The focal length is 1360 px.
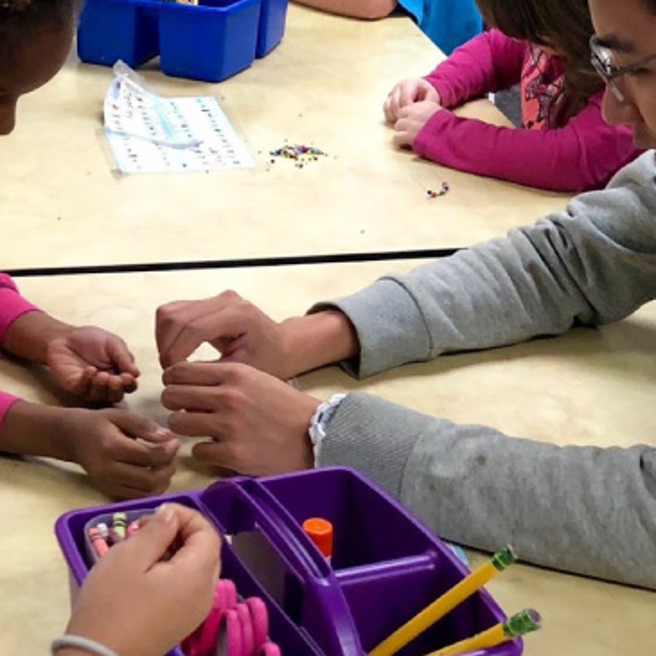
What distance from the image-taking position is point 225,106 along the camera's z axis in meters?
1.79

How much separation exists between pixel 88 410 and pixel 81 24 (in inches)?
36.5

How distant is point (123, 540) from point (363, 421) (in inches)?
10.8

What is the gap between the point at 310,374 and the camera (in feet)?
3.92

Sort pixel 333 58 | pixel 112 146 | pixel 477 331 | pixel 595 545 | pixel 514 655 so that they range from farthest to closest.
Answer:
pixel 333 58, pixel 112 146, pixel 477 331, pixel 595 545, pixel 514 655

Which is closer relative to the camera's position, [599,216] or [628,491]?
[628,491]

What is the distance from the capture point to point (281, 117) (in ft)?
5.81

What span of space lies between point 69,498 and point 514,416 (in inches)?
14.7

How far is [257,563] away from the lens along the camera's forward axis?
859mm

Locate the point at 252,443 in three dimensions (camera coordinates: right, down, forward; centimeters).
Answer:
(-6, 9, 104)

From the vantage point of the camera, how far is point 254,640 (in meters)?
0.75

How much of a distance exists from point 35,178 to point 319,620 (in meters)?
0.90

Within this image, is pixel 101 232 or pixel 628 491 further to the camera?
pixel 101 232

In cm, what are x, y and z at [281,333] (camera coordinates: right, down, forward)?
(-4, 0, 118)

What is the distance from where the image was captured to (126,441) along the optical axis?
3.35 feet

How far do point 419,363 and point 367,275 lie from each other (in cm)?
18

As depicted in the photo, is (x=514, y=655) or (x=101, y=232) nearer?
(x=514, y=655)

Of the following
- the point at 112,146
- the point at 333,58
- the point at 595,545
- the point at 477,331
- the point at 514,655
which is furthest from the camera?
the point at 333,58

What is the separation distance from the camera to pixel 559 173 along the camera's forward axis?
1.58m

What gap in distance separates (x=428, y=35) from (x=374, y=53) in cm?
35

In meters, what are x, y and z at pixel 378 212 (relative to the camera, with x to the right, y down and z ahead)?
(0.06, -0.13, 1.52)

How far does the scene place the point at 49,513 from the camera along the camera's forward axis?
1.00 m

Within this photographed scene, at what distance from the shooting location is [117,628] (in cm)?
68
